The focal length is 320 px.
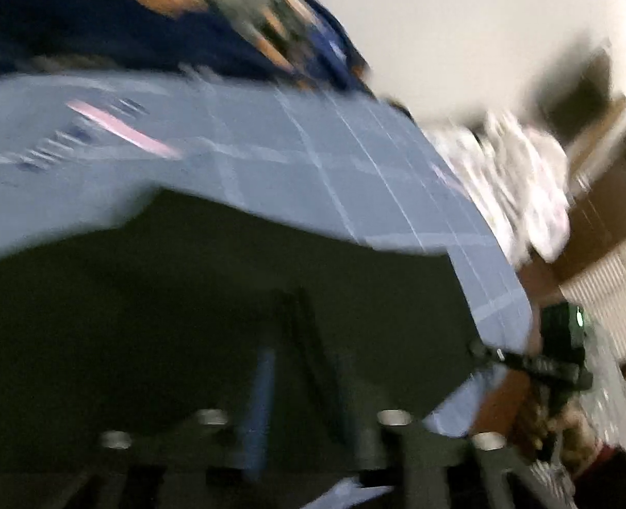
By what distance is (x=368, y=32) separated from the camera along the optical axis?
59.9cm

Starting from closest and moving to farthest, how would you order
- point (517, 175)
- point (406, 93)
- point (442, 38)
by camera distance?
1. point (442, 38)
2. point (406, 93)
3. point (517, 175)

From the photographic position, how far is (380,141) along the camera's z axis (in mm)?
545

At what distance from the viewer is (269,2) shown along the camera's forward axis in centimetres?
35.1

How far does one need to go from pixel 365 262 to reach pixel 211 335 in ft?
0.58

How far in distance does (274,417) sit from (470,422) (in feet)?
0.78

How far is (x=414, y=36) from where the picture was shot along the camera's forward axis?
0.65 meters

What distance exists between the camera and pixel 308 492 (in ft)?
0.52

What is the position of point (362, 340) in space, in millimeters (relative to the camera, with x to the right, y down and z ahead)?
(41, 70, 254)

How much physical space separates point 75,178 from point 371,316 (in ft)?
0.92

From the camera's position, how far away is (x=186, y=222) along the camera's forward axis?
216mm

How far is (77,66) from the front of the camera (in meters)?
0.24

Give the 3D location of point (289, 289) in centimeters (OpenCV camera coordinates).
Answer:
(-1.8, 2.6, 24.0)

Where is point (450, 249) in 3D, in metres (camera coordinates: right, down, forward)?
(0.213, -0.010, 0.461)

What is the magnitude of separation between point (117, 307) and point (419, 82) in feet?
3.12

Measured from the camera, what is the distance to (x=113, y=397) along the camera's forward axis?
5.16 inches

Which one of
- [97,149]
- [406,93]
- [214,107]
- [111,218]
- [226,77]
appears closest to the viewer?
[111,218]

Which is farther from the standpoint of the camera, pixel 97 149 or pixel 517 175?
pixel 517 175

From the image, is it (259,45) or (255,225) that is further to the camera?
(259,45)

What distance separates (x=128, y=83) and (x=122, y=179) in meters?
0.17

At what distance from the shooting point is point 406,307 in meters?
0.31

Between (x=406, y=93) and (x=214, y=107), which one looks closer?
(x=214, y=107)

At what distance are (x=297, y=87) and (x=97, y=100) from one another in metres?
0.33
